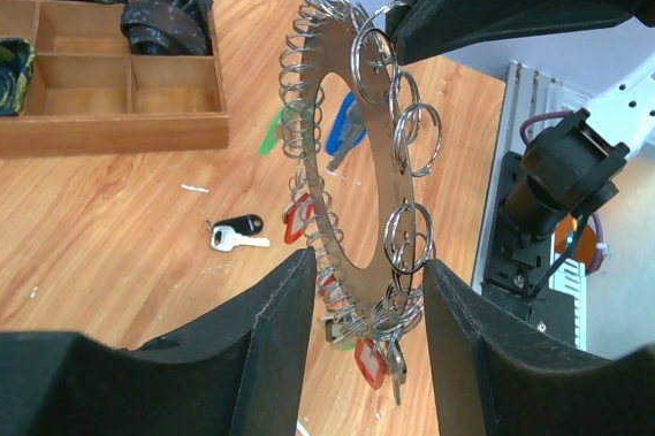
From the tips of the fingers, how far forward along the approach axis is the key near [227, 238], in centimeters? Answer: 16.2 centimeters
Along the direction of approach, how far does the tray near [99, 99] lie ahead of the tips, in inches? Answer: 11.8 inches
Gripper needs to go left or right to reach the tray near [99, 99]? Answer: Left
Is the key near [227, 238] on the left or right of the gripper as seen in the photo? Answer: Left
